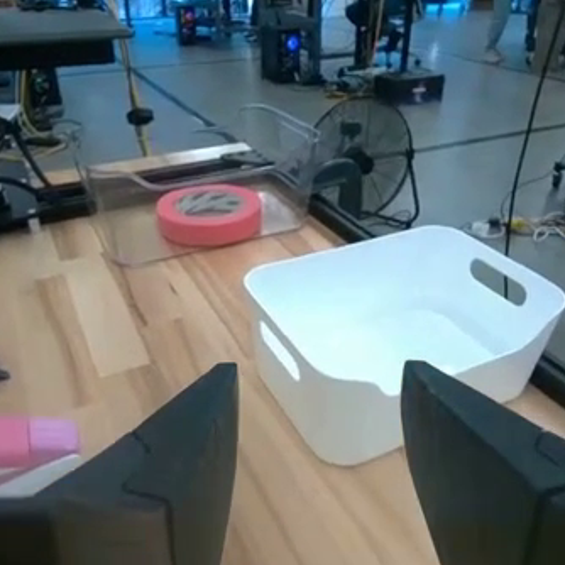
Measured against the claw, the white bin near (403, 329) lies right.
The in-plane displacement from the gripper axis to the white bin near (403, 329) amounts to 10.0cm to the right and 14.1cm down.
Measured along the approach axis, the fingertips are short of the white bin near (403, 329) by 33.5cm.
